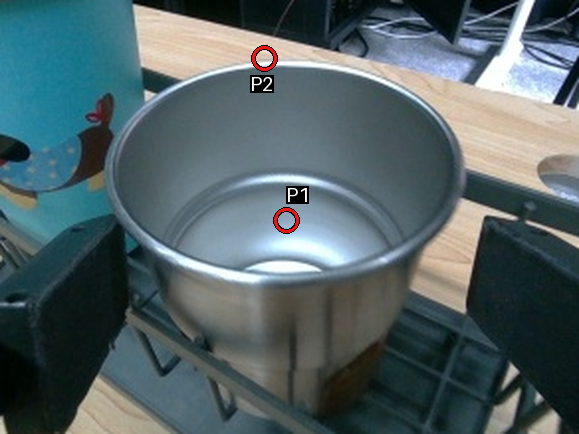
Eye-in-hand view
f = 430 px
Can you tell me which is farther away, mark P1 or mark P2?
Mark P2

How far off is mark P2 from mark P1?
302 mm

